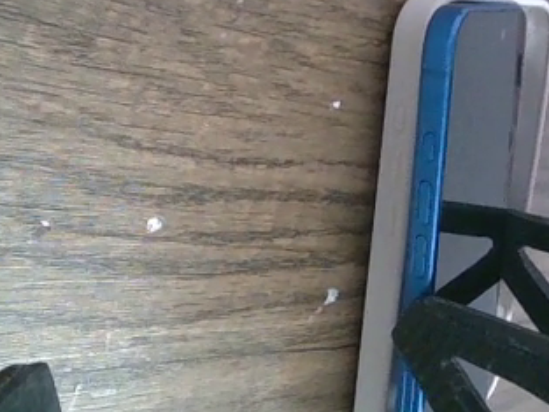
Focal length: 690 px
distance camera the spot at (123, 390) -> 16 centimeters from the camera.
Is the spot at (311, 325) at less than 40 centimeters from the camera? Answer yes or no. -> Yes
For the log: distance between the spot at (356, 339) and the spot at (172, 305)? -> Best guess: 7 centimeters.
